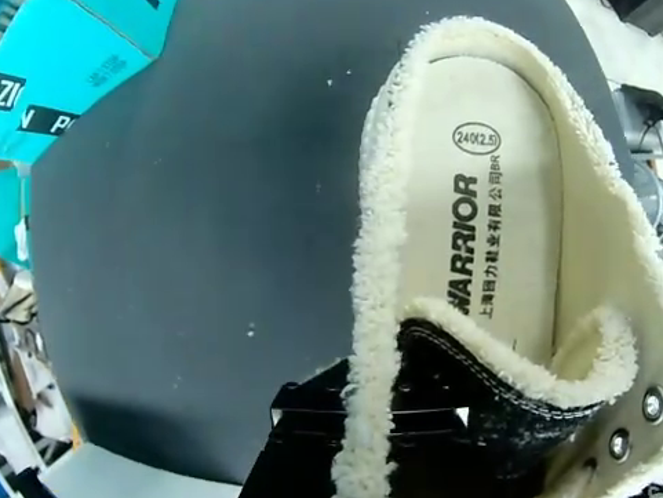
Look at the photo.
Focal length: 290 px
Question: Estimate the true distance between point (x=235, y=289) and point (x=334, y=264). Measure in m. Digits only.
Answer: 0.066

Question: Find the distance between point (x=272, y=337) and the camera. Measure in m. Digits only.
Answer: 0.176

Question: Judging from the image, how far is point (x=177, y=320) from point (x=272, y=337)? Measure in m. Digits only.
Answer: 0.074

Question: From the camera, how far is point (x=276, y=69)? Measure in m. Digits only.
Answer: 0.170

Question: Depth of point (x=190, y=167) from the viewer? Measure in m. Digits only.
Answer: 0.178

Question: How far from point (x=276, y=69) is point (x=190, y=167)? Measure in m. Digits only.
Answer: 0.087

